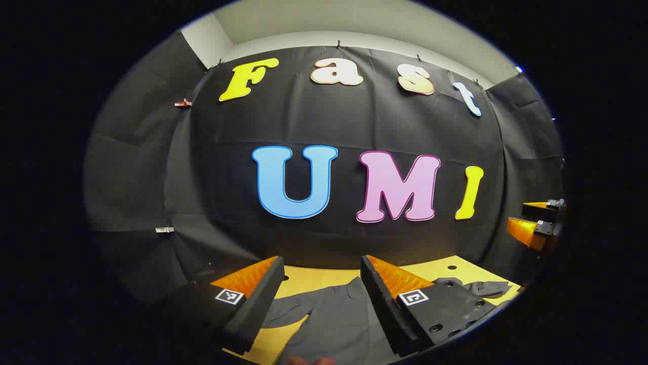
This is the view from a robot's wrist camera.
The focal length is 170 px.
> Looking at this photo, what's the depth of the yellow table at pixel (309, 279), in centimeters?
The depth is 58.5 cm.
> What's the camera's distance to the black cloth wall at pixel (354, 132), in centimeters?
Depth: 59.0 cm.
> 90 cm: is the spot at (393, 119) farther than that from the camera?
no
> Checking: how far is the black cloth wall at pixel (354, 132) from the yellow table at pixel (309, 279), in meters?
Around 0.710 m, point to point.
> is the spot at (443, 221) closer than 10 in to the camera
no
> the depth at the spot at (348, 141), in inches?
Looks like 23.3 in.
